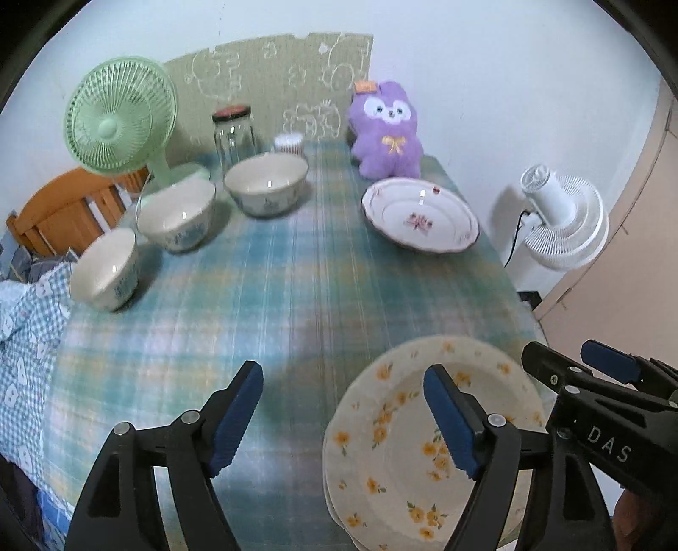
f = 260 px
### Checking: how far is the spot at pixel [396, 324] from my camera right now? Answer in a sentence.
The distance between the lens and the spot at pixel [396, 324] is 27.7 cm.

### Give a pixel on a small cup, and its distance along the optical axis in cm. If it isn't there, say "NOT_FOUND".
[290, 144], 39.4 cm

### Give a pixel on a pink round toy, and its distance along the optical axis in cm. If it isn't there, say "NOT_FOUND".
NOT_FOUND

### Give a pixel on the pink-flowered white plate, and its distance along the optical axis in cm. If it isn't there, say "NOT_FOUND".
[420, 216], 38.0 cm

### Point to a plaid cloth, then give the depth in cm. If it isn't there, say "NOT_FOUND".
[276, 288], 29.9 cm

